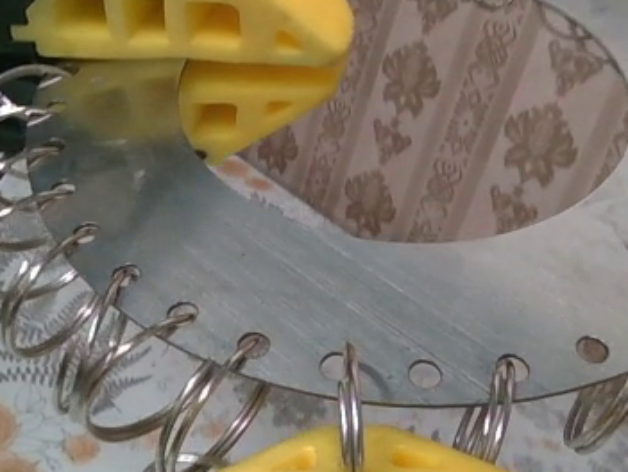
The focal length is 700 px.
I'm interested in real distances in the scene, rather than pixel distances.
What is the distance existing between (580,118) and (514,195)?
0.090 m

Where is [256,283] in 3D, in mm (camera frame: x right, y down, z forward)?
(-8, 7, 104)

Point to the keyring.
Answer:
(305, 285)

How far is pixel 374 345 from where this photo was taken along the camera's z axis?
0.318ft

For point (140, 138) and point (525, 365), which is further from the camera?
point (140, 138)

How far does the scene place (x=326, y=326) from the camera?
9.9cm

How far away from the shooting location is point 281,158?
0.791 meters

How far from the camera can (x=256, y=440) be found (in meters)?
0.441

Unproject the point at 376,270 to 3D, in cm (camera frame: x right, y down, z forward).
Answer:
(0.9, 0.5, 10.5)

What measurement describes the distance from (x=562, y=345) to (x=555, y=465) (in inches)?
17.18

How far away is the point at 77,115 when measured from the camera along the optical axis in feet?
0.425

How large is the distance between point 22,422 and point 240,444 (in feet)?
0.413

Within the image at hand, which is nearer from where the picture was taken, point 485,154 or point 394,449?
point 394,449

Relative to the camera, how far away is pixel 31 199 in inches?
4.53

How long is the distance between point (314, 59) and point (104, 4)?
4.1cm

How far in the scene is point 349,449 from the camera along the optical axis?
0.262 feet

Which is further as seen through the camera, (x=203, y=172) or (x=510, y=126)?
(x=510, y=126)

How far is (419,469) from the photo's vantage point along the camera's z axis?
0.255 feet
